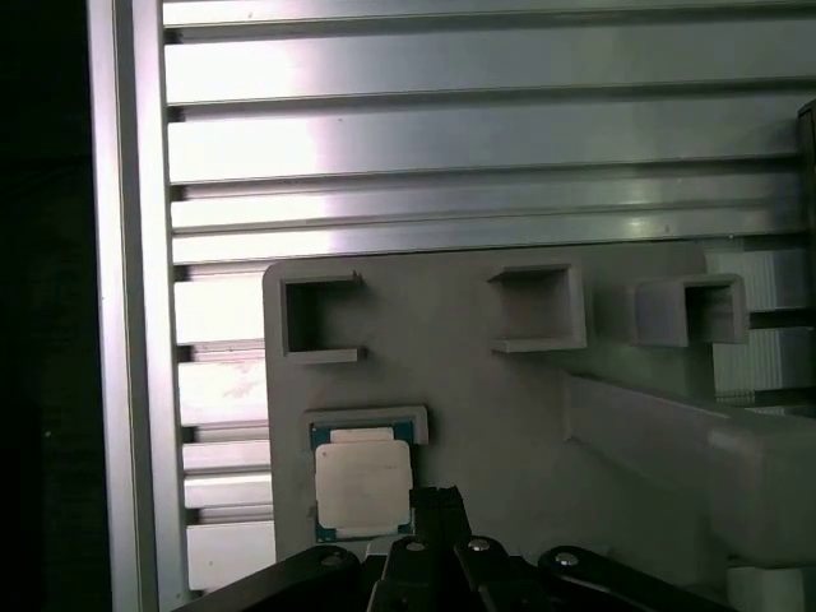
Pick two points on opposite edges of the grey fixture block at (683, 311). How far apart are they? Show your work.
Real size ~ 4.8 cm
Edges: (630, 316), (745, 306)
Size in the image = sqrt((745 - 630)**2 + (316 - 306)**2) = 115 px
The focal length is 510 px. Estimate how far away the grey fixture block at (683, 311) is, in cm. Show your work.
Distance = focal length * real size / size in the image = 510 * 4.8 / 115 = 21.3 cm
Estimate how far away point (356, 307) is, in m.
0.245
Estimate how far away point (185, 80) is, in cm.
25.1
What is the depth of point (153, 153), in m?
0.250
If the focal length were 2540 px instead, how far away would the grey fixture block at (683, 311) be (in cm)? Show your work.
Distance = focal length * real size / size in the image = 2540 * 4.8 / 115 = 106.0 cm
